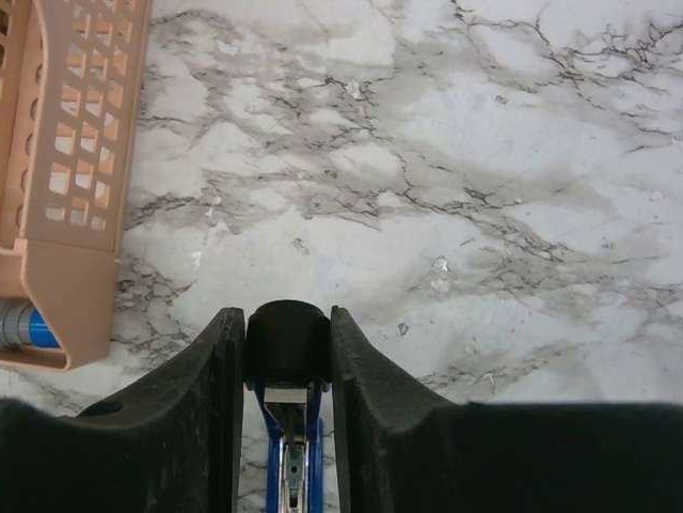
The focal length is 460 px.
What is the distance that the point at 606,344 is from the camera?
0.281m

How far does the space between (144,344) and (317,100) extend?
188mm

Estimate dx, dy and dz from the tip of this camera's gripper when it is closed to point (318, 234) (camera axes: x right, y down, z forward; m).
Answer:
(0.002, -0.033, 0.138)

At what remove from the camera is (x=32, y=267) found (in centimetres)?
20.2

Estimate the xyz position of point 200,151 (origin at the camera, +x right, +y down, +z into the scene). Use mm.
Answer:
(-91, -67, 290)

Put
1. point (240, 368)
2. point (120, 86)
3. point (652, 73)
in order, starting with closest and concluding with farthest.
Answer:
point (240, 368), point (120, 86), point (652, 73)

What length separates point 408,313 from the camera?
0.927ft

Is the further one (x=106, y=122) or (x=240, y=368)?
(x=106, y=122)

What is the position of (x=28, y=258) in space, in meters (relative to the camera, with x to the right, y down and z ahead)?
(-0.142, 0.001, 0.198)

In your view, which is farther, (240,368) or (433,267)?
(433,267)

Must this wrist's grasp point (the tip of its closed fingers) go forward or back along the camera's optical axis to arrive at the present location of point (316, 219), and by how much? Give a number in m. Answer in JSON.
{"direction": "forward", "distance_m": 0.138}

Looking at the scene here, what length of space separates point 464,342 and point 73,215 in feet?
0.773

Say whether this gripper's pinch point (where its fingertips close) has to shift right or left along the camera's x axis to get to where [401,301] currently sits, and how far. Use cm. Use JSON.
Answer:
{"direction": "right", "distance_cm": 5.3}

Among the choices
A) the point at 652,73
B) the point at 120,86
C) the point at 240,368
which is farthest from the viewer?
the point at 652,73

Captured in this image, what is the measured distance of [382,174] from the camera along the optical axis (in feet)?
0.945

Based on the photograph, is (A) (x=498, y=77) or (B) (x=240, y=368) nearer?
(B) (x=240, y=368)

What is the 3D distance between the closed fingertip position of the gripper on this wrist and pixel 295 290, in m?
0.136

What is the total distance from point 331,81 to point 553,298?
18.9cm

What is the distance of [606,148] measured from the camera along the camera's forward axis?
0.947 feet

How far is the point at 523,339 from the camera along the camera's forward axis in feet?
0.923

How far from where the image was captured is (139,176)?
0.947 ft

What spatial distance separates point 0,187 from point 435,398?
12.49 inches

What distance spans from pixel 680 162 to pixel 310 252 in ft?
0.741

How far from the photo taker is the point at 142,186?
0.288 meters

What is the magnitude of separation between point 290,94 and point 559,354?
0.226 m

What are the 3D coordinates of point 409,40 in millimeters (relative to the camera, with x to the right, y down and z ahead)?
(42, -136, 294)

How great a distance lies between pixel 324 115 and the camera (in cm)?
29.1
